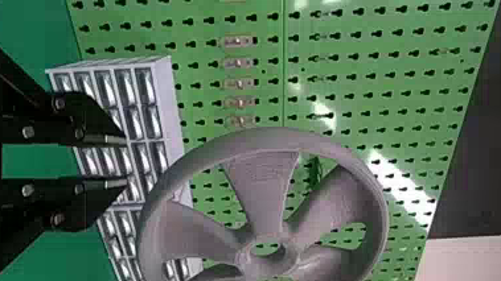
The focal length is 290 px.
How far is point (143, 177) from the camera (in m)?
0.68
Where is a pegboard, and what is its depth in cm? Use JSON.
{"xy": [360, 71], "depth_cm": 71.3}
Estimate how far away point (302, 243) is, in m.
0.32
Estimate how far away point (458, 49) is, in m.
0.70
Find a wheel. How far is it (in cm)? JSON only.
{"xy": [255, 153], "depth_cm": 26.0}
